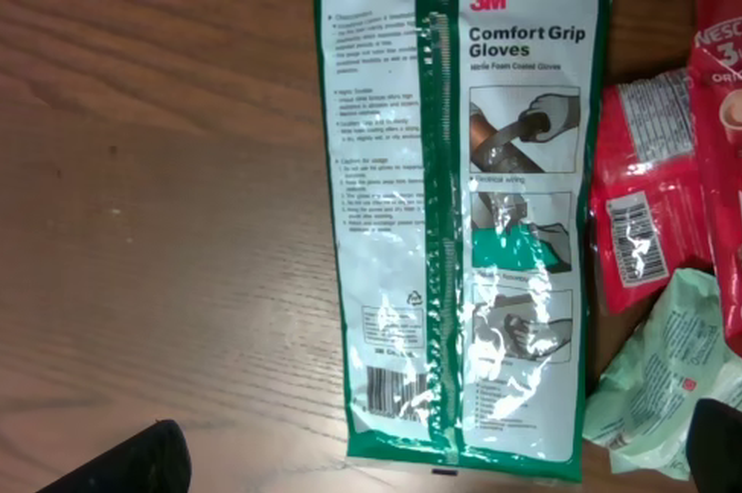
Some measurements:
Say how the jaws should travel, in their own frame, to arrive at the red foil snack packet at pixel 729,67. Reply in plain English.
In the gripper's own frame, the offset from the fingertips to the red foil snack packet at pixel 729,67 is 12.4 cm to the right, 6.4 cm up and 14.7 cm forward.

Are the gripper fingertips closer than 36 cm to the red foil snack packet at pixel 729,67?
yes

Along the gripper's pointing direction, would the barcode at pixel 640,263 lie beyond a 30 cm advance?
no

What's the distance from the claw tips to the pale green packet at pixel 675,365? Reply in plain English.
Straight-line range from the fingertips to the pale green packet at pixel 675,365: 18.1 cm.

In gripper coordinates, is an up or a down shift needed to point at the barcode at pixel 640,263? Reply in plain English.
To aim directly at the barcode at pixel 640,263, the end effector must shift, in its own frame, down.

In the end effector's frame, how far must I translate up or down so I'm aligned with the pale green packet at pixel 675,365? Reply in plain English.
The up/down offset of the pale green packet at pixel 675,365 from the tool axis, in the gripper's own frame, is 6.5 cm down.

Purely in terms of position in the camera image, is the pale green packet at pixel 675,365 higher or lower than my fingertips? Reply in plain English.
In the camera image, the pale green packet at pixel 675,365 appears higher than the fingertips.

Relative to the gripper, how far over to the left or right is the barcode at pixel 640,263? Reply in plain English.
For the fingers to line up with the barcode at pixel 640,263, the hand should shift 10.1 cm to the right.

